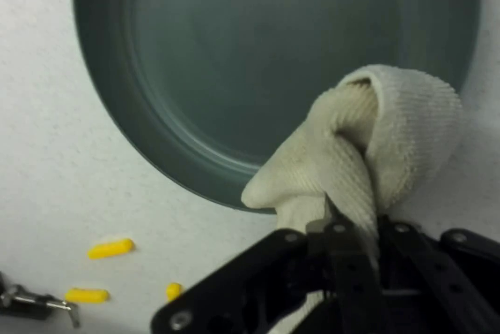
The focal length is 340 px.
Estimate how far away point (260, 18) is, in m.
0.233
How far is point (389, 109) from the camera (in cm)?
13.3
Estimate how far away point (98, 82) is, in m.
0.247
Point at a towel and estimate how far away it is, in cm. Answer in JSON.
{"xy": [412, 136], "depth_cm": 13.7}
